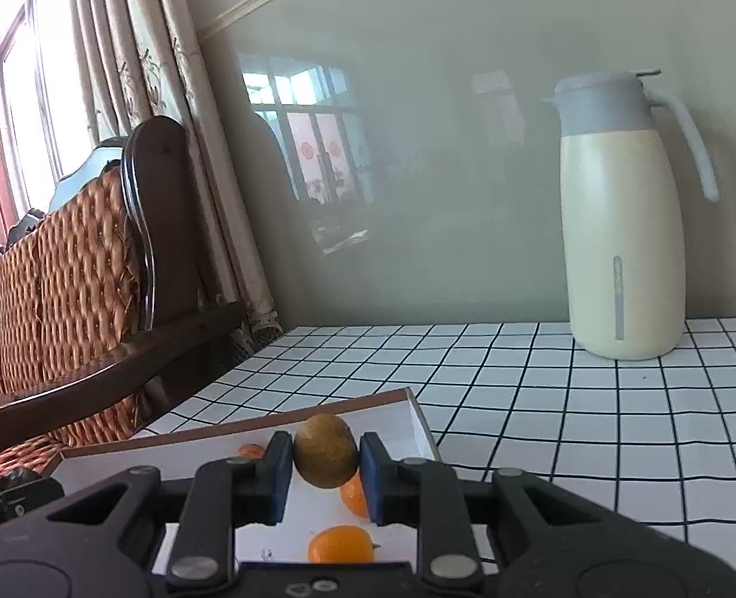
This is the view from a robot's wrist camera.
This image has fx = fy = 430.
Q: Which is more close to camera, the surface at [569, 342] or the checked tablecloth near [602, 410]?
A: the checked tablecloth near [602, 410]
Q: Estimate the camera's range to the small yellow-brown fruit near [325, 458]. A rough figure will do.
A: 5 inches
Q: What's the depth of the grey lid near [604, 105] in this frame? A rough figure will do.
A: 13 inches
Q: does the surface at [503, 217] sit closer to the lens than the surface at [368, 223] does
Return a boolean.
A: true
